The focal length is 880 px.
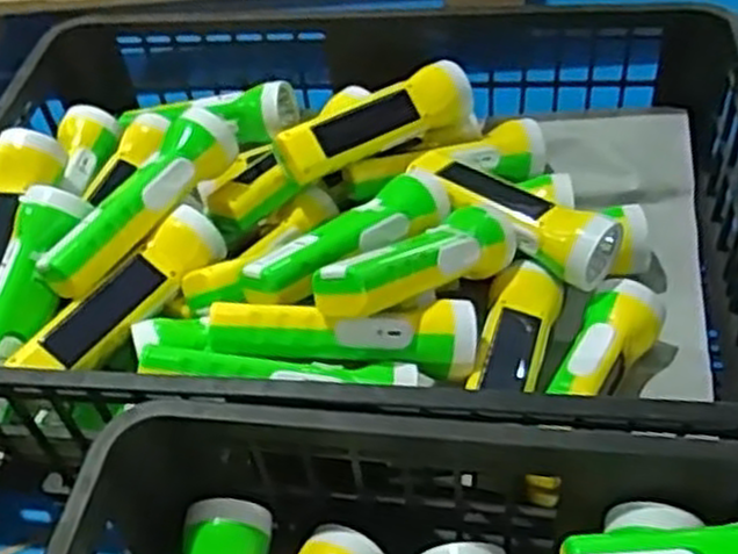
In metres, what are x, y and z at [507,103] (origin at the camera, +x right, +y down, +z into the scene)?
(0.127, -0.159, 0.809)

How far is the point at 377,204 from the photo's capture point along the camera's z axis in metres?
0.637

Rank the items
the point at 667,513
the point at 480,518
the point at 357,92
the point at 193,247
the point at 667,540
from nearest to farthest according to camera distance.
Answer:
1. the point at 667,540
2. the point at 667,513
3. the point at 480,518
4. the point at 193,247
5. the point at 357,92

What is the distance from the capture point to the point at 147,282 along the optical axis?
604 millimetres

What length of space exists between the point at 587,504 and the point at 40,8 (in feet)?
2.341

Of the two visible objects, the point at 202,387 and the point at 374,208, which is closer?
the point at 202,387

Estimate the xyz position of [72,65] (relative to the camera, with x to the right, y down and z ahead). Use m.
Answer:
(-0.255, -0.182, 0.754)

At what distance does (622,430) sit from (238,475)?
0.766 feet

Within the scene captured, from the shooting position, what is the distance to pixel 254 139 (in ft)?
2.618

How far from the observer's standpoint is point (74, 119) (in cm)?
74.0

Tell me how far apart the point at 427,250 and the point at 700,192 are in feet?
0.985

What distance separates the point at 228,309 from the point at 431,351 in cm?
12.9

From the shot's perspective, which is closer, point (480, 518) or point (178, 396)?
point (178, 396)

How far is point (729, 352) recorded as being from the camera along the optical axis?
0.632 metres

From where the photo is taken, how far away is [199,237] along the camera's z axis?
621 mm

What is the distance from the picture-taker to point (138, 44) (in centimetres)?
78.8

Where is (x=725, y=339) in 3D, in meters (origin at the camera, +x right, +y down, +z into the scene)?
(0.261, 0.046, 0.644)

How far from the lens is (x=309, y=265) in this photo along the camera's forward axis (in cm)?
57.8

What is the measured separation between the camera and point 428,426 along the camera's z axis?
458mm

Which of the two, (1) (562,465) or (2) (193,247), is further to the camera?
(2) (193,247)

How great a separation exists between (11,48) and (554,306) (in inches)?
24.77

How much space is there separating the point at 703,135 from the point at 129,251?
19.35 inches

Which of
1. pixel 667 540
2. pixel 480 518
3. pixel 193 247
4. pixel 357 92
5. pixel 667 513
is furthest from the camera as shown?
pixel 357 92
